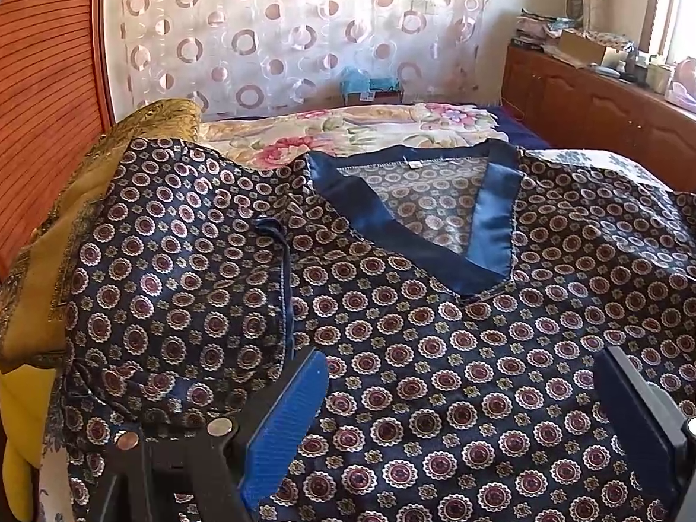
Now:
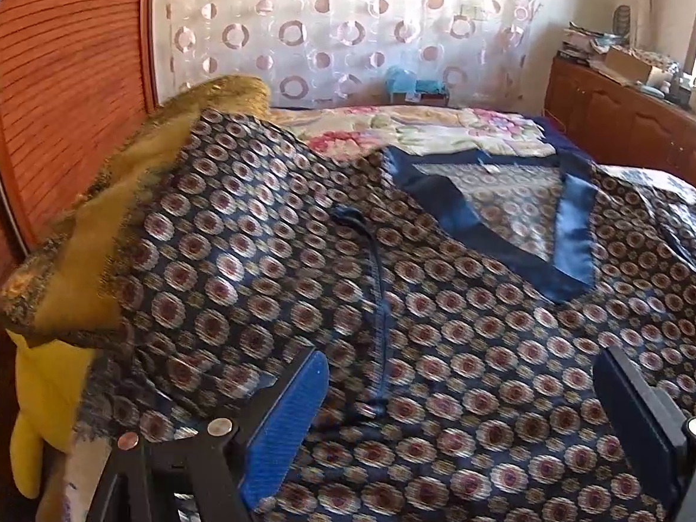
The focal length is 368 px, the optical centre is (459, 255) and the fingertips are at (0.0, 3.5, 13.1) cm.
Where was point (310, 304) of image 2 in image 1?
[220, 313]
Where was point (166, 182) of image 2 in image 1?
[98, 213]
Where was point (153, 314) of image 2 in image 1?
[89, 333]
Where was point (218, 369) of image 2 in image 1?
[141, 376]
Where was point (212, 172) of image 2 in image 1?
[135, 199]
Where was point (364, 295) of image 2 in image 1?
[270, 301]
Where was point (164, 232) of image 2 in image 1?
[95, 259]
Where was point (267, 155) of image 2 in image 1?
[191, 175]
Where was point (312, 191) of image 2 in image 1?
[236, 204]
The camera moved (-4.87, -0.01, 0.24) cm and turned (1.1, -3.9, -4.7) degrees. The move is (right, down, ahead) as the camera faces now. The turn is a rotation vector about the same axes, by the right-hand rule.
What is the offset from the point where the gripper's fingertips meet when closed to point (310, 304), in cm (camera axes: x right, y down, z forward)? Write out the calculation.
Match in image 1: (220, 313)
Lens distortion: too large to triangulate
Depth ~ 18.6 cm
Right of the camera ~ -8.0 cm
Down from the camera ~ 2.6 cm
From the fingertips = (right, down, depth) - fingertips = (-8.0, 2.6, 18.6) - (0.0, 3.5, 13.1) = (-8.0, -0.9, 5.5) cm
Would closing now pinch that exact spot? no
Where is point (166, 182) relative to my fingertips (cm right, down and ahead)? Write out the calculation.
Match in image 1: (98, 213)
Lens distortion: too large to triangulate
Depth ~ 16.5 cm
Right of the camera ~ -17.6 cm
Down from the camera ~ -4.4 cm
From the fingertips = (right, down, depth) - fingertips = (-17.6, -4.4, 16.5) - (0.0, 3.5, 13.1) = (-17.6, -7.9, 3.4) cm
Would closing now pinch that exact spot? no
